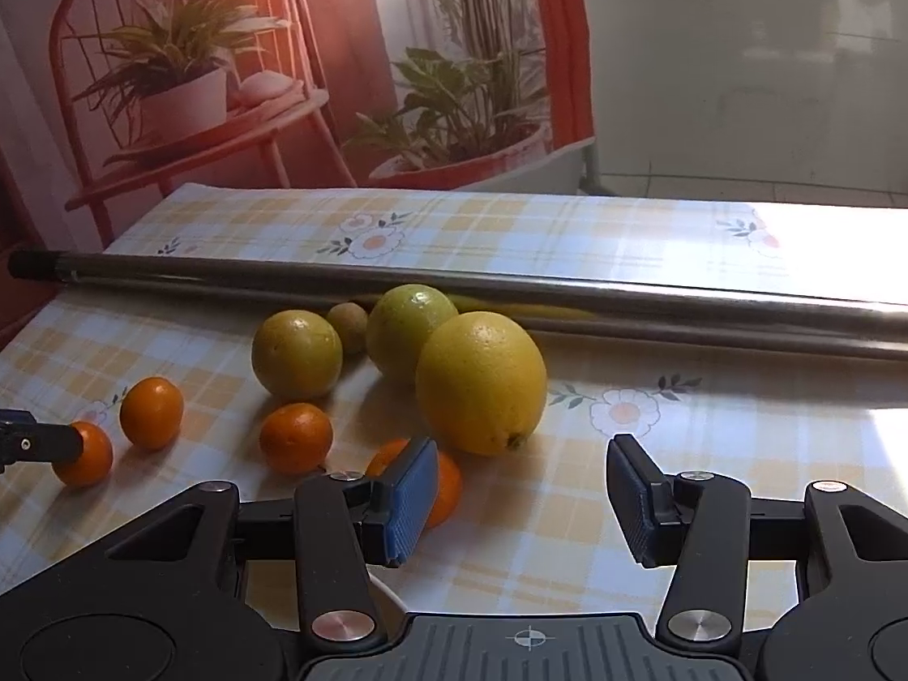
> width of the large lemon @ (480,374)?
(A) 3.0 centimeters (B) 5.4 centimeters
(B) 5.4 centimeters
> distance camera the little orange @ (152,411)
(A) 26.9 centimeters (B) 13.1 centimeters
(A) 26.9 centimeters
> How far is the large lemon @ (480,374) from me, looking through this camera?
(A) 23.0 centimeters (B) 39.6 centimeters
(A) 23.0 centimeters
